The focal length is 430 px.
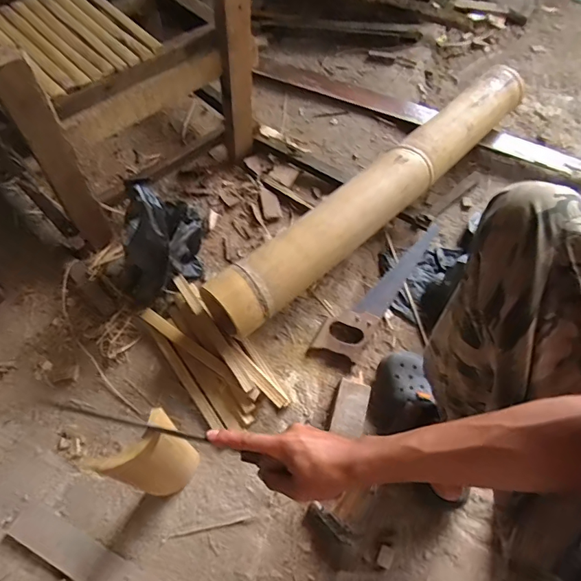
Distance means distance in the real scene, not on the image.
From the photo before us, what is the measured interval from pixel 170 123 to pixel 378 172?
584mm

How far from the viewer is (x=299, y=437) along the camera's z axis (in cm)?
47.0

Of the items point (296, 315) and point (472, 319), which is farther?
point (296, 315)

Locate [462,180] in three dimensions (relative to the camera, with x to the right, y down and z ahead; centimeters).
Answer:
(45.8, -29.2, 115.2)

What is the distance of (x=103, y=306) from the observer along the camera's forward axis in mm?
838

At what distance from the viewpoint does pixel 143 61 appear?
0.738 m

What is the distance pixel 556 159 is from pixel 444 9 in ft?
1.968

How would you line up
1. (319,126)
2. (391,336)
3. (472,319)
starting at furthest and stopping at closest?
(319,126) > (391,336) > (472,319)

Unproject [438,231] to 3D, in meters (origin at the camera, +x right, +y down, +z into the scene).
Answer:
(0.354, -0.142, 1.035)

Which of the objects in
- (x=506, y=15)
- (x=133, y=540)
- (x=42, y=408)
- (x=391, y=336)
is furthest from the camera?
(x=506, y=15)

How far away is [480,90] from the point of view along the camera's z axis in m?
1.054

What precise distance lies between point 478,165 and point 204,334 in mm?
863

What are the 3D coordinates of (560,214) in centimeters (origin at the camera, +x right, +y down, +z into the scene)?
(29.2, -8.2, 46.9)

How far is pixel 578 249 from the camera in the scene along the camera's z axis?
0.445 metres

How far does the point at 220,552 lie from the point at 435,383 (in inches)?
16.77

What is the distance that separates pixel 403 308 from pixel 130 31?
73.8 cm

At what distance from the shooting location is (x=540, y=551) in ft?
1.318

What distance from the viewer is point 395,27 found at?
1.300 m

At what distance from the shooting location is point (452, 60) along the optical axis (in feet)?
4.466

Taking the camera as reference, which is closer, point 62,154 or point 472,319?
point 472,319

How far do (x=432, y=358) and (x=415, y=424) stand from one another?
0.122m

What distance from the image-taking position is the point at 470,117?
102.6 cm

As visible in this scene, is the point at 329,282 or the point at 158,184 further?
the point at 158,184
